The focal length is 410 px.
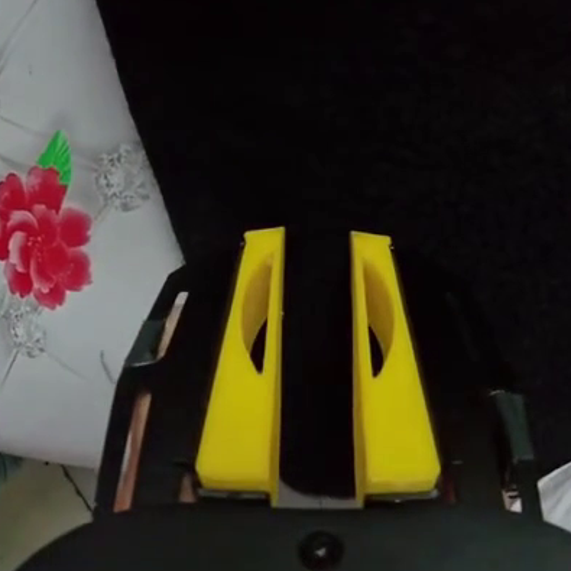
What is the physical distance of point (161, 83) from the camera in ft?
0.57

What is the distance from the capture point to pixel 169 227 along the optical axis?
0.691 feet

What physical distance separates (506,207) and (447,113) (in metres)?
0.05

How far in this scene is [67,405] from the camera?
0.26 meters

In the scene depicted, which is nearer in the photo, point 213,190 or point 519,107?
point 519,107

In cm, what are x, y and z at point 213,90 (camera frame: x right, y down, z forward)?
(-3.5, -8.8, 17.1)

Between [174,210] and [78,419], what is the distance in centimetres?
17.2

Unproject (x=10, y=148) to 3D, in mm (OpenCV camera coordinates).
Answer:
(-174, -79, 213)

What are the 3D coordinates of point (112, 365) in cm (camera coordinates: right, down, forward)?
(-10.7, 5.0, 23.8)

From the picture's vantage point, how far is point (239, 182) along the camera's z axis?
0.18 metres

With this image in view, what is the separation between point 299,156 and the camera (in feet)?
0.57

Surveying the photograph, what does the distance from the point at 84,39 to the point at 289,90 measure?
0.419 ft

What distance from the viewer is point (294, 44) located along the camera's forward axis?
157mm

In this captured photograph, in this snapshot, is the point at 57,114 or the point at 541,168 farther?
the point at 57,114

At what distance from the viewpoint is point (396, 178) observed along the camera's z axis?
16.9 cm

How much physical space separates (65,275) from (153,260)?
0.06 meters

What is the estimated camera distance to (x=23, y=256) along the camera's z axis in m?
0.23

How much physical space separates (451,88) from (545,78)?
46 millimetres

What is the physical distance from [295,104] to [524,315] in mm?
150

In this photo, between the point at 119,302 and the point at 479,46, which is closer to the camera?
the point at 479,46

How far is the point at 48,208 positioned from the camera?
220 millimetres
